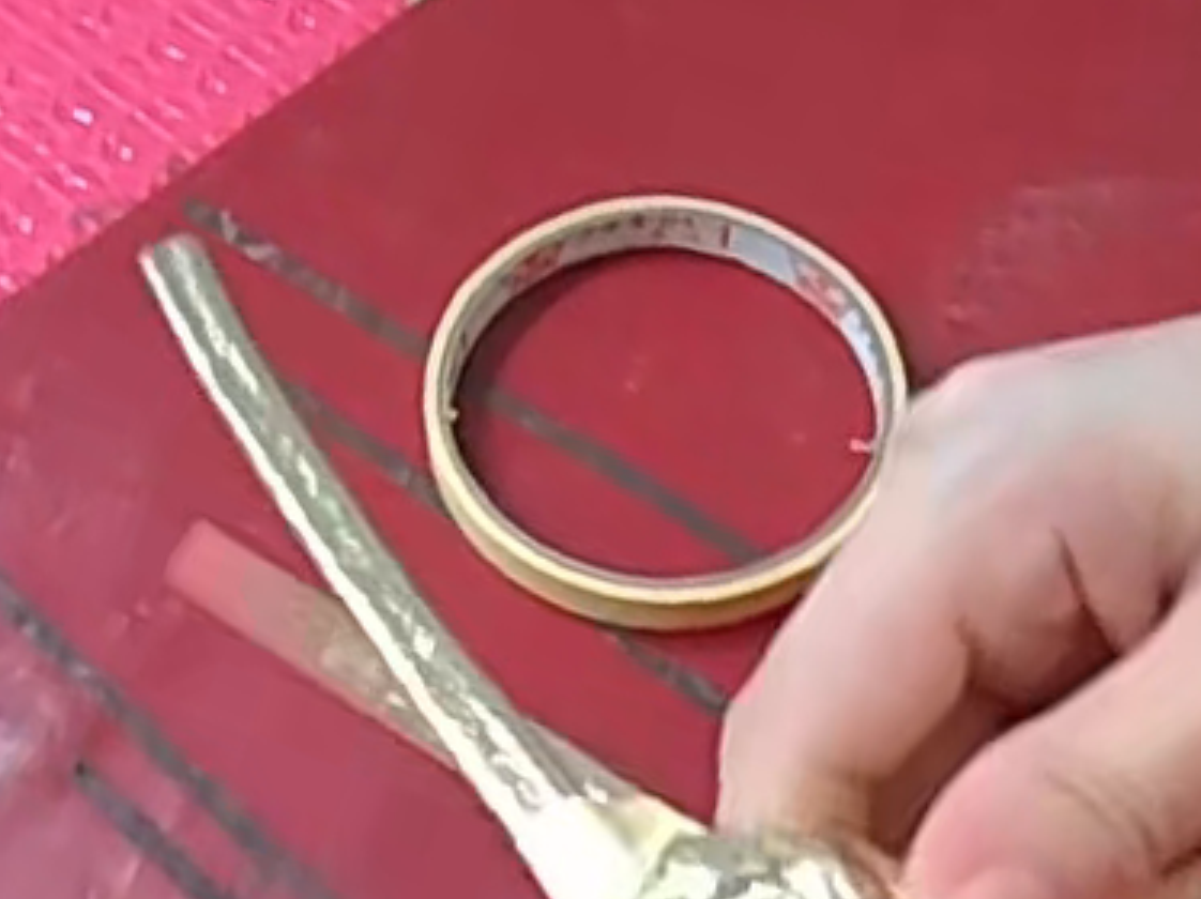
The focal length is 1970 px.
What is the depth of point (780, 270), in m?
0.340
